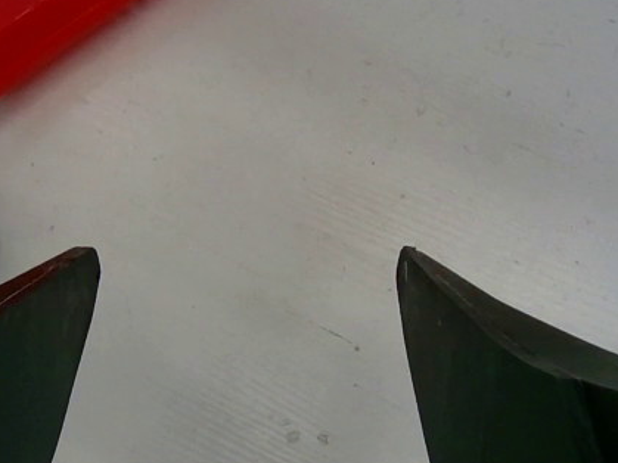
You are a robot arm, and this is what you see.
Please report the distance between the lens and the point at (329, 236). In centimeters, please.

31

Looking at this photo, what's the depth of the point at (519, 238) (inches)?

12

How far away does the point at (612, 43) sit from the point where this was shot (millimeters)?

314

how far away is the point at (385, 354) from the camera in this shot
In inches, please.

12

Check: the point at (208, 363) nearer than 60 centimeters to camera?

Yes

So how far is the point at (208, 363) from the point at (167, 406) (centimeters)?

3

